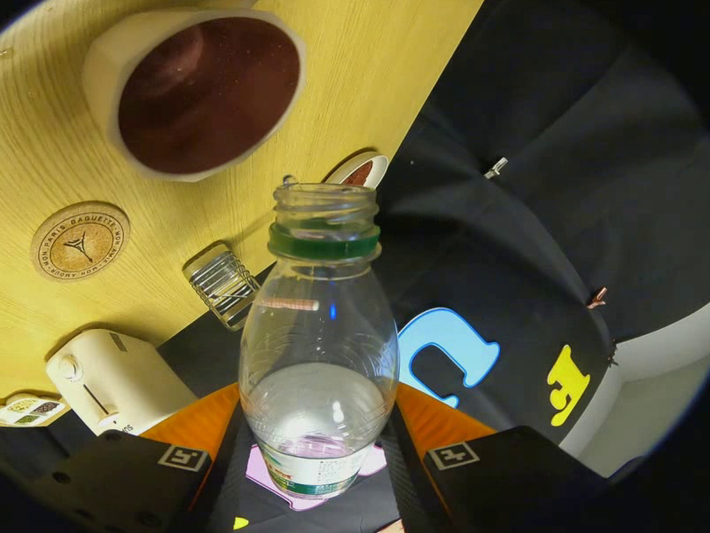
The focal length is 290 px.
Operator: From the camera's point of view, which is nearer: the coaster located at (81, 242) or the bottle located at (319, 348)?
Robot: The bottle
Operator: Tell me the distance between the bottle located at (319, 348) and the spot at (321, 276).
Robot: 2.4 cm
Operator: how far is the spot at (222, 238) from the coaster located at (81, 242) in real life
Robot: 21.0 cm
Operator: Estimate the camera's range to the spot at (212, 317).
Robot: 58.8 cm
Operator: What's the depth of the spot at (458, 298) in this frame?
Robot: 80.3 cm
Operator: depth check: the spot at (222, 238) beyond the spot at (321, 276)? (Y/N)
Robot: Y
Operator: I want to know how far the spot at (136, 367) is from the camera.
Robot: 25.7 cm
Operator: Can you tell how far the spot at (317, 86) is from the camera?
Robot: 24.2 cm
